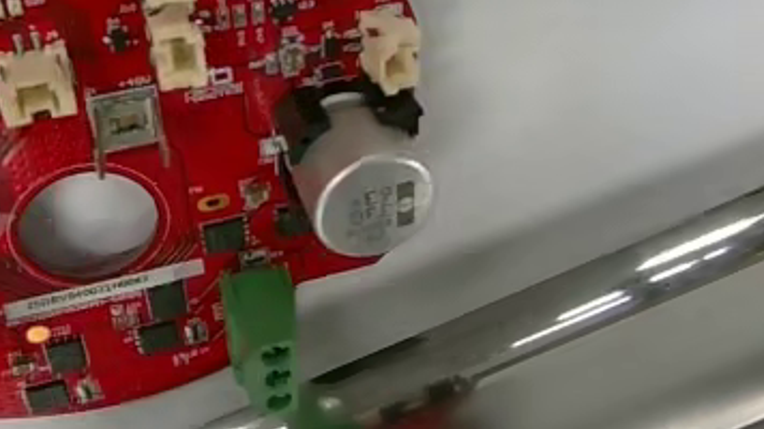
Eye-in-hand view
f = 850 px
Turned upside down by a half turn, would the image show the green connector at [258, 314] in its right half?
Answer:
yes
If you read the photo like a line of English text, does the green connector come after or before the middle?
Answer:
before
